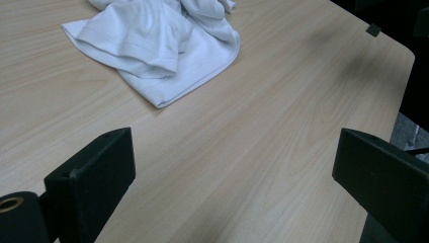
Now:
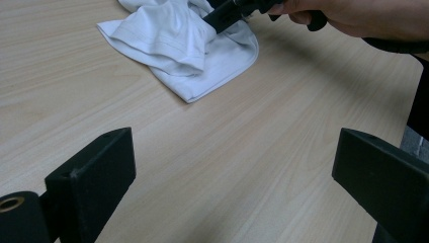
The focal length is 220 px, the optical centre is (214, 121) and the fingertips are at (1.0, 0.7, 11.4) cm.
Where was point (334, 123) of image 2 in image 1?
[319, 121]
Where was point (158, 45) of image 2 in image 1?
[126, 46]
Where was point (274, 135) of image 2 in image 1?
[254, 138]
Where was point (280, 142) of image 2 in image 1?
[260, 145]
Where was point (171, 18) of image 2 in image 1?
[141, 16]
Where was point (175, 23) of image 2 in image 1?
[145, 22]
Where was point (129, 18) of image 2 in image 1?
[95, 18]
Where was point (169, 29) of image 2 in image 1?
[138, 29]
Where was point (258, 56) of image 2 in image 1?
[238, 53]
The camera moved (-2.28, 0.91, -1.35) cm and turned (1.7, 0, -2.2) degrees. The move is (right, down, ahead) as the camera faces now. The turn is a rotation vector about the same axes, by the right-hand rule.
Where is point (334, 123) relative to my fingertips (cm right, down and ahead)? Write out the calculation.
Same point in image 1: (319, 121)
Lens distortion: small
Without the rotation = (319, 121) rotated by (-1.7, 0, 2.2) degrees = (319, 132)
Disparity in x = 319 − 334 = -15 px
Pixels from centre = 319 − 214 = 105 px
Depth = (focal length × move right − pixels from centre × move ahead) / disparity = (220 × (-2.28) − 105 × (-1.35)) / (-15) = (-501.6 − (-141.75)) / (-15) = -359.85 / (-15) = 24.0 cm
Right of the camera = (x − centre x) × depth / focal length = (334 − 214) × 24.0 / 220 = 13.1 cm
Down from the camera = (y − centre y) × depth / focal length = (123 − 121) × 24.0 / 220 = 0.2 cm
Offset = (right, down, depth) − fingertips = (13.1, 0.2, 24.0) − (1.0, 0.7, 11.4) = (12.1, -0.5, 12.6) cm
Between the fingers? no
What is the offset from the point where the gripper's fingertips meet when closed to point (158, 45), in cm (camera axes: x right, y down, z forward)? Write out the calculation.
Same point in image 1: (126, 46)
Lens distortion: small
Without the rotation = (126, 46) rotated by (-1.7, 0, 2.2) degrees = (130, 50)
Disparity in x = 130 − 158 = -28 px
Pixels from centre = 130 − 214 = -84 px
Depth = (focal length × move right − pixels from centre × move ahead) / disparity = (220 × (-2.28) − (-84) × (-1.35)) / (-28) = (-501.6 − 113.4) / (-28) = -615 / (-28) = 22.0 cm
Right of the camera = (x − centre x) × depth / focal length = (158 − 214) × 22.0 / 220 = -5.6 cm
Down from the camera = (y − centre y) × depth / focal length = (45 − 121) × 22.0 / 220 = -7.6 cm
Offset = (right, down, depth) − fingertips = (-5.6, -7.6, 22.0) − (1.0, 0.7, 11.4) = (-6.6, -8.3, 10.6) cm
Between the fingers? no
